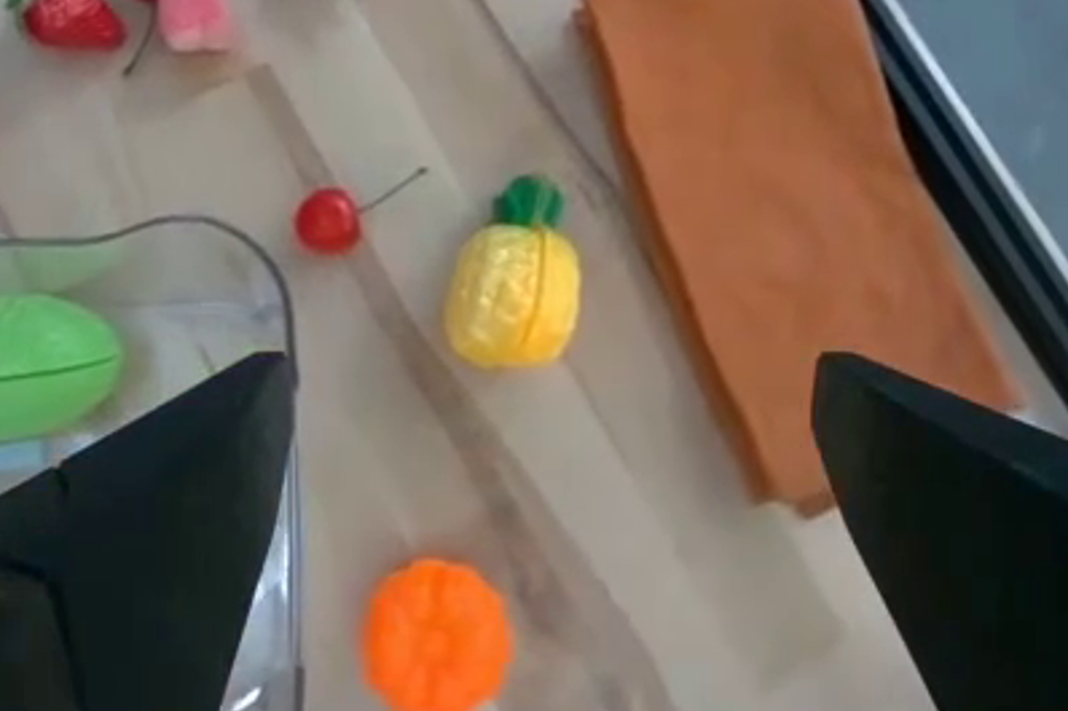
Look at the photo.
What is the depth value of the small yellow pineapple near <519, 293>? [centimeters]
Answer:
~31.2 cm.
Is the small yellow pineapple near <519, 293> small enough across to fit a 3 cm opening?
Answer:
No.
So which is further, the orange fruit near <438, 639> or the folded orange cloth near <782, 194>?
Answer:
The folded orange cloth.
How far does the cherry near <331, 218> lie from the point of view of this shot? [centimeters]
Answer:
~33.2 cm.
